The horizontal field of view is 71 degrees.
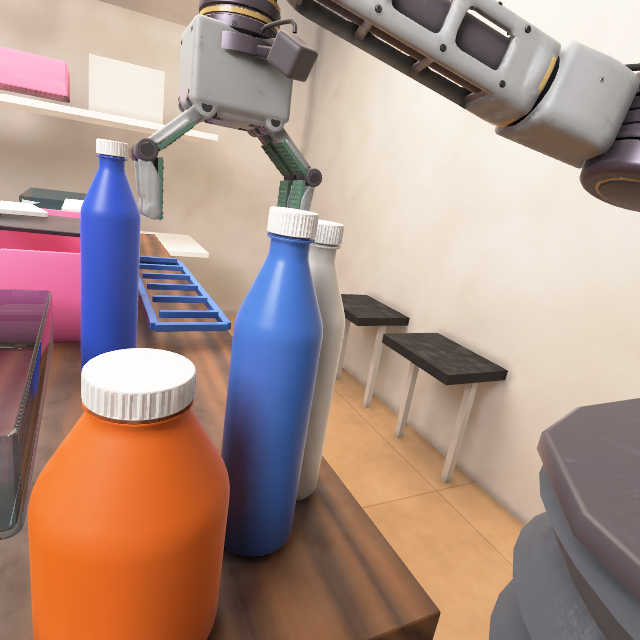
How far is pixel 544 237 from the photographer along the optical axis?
1.519 meters

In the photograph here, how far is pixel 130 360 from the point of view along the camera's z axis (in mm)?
252

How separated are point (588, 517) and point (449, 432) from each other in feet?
6.247

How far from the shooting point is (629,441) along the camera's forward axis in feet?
0.563

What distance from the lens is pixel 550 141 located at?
1.344ft

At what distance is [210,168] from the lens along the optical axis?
2955 mm

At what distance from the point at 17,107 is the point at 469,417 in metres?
2.326

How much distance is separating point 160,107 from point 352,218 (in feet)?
3.768

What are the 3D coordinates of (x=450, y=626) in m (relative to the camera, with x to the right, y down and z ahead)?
(0.340, 0.798, 1.165)

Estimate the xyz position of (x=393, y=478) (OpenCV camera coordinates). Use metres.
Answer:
(0.285, 0.614, 1.734)

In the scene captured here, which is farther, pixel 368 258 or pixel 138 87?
pixel 368 258

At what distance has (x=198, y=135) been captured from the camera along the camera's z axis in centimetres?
202.9

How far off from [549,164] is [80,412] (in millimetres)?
1570

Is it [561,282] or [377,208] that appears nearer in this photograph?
[561,282]

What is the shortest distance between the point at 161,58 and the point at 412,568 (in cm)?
289.0

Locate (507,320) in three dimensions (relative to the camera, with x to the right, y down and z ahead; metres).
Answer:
(0.692, 0.002, 1.652)

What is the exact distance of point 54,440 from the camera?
45.8cm

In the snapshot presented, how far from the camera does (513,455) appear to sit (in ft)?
5.346

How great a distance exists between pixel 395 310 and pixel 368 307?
0.464 ft

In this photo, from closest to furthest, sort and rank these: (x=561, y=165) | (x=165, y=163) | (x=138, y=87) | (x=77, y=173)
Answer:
(x=561, y=165)
(x=138, y=87)
(x=77, y=173)
(x=165, y=163)

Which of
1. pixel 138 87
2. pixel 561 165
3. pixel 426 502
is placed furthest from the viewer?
pixel 138 87

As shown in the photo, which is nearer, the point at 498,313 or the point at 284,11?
the point at 498,313

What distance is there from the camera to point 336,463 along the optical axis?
1.770 metres
